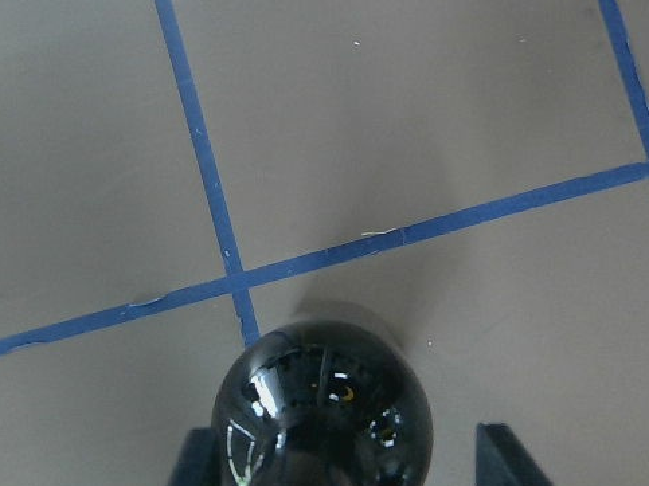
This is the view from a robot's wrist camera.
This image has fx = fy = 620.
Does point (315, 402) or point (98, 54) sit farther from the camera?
point (98, 54)

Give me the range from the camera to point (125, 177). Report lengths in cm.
36.5cm

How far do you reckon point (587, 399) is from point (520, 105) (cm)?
16.6cm

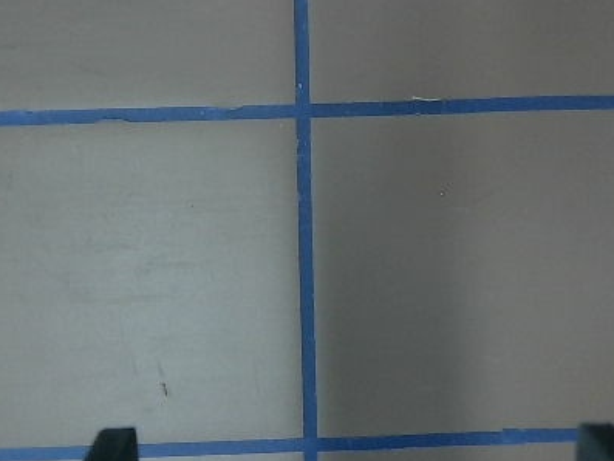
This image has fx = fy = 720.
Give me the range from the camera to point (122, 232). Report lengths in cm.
50.3cm

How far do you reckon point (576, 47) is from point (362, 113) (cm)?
15.6cm

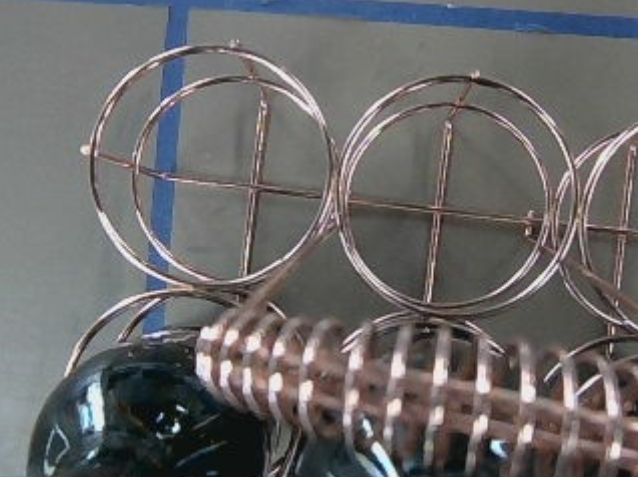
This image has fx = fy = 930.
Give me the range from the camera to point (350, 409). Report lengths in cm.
12.2cm

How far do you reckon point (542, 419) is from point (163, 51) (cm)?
36.0cm

